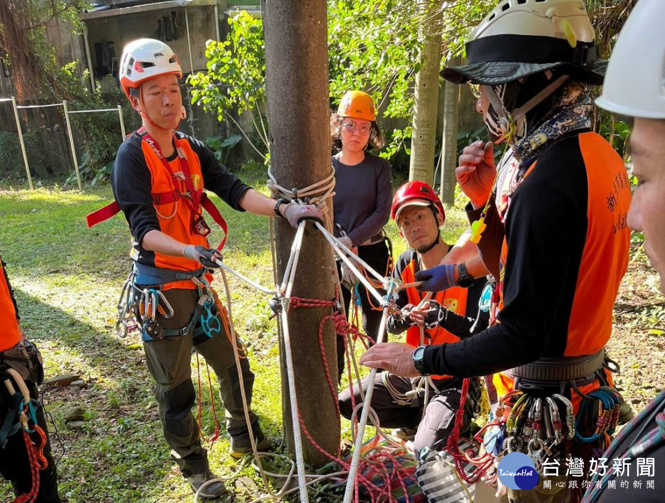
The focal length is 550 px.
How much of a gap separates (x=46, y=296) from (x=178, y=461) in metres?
4.07

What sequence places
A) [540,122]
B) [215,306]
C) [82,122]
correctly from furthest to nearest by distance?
[82,122]
[215,306]
[540,122]

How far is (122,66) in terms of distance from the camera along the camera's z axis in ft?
9.49

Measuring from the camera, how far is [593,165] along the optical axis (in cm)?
162

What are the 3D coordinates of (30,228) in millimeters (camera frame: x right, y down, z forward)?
(-5220, -403, 9500)

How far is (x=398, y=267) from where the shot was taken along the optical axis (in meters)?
3.50

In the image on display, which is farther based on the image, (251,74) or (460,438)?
(251,74)

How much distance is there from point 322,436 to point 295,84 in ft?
6.05

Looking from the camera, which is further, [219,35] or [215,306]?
[219,35]

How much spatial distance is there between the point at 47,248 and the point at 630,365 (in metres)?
7.84

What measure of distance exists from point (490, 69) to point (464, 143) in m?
11.0

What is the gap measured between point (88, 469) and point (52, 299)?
3413 millimetres

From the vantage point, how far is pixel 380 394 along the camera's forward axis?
3225 millimetres

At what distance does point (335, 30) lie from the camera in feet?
17.9

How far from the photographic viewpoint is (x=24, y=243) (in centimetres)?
861

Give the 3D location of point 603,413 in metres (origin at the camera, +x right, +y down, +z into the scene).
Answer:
(0.91, 0.55, 1.85)

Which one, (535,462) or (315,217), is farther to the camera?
(315,217)

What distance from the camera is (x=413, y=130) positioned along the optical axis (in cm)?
651

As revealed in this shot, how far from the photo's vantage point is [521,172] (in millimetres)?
1763

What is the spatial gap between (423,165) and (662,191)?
18.2 ft

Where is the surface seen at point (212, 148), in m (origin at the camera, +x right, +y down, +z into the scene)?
(-3.35, -2.88, 15.35)

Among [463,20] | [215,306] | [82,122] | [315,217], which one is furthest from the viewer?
[82,122]

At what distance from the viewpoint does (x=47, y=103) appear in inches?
639
